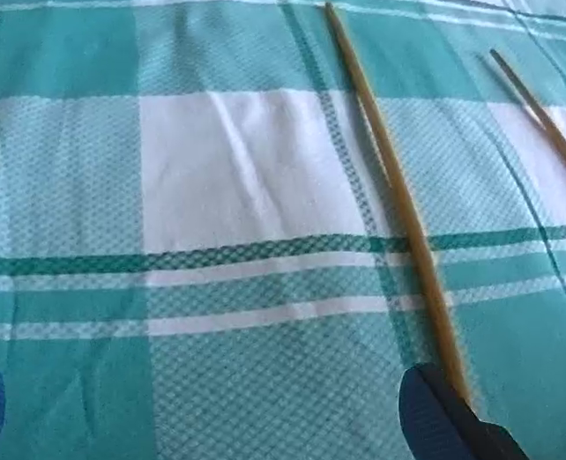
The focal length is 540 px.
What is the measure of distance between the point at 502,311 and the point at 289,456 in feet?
0.306

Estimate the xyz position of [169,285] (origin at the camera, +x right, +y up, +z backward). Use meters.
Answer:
(-0.034, -0.017, -0.163)

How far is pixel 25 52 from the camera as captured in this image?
0.212 meters

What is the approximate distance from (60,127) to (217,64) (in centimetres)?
7.4

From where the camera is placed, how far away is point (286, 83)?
228 millimetres

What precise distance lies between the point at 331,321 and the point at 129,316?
6.1 cm

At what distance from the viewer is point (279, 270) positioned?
17.2 cm

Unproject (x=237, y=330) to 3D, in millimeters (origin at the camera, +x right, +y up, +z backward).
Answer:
(-13, -30, -159)

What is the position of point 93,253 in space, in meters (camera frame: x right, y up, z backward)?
(-0.059, -0.008, -0.164)

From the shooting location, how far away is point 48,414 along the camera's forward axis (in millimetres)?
131

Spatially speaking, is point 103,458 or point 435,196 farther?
point 435,196

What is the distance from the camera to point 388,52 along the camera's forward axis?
0.260 meters

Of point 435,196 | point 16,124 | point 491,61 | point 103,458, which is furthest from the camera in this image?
point 491,61

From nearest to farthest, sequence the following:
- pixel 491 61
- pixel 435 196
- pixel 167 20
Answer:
pixel 435 196 < pixel 167 20 < pixel 491 61

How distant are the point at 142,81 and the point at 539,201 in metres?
0.178

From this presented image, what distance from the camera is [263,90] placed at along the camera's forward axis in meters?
0.223

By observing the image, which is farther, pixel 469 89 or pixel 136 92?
pixel 469 89

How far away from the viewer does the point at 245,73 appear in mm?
227

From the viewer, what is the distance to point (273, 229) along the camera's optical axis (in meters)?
0.181

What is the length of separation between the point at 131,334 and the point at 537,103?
0.233 metres

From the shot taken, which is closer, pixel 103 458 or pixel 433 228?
pixel 103 458

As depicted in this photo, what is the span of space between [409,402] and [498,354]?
78 millimetres

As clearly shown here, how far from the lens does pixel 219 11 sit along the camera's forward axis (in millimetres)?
252
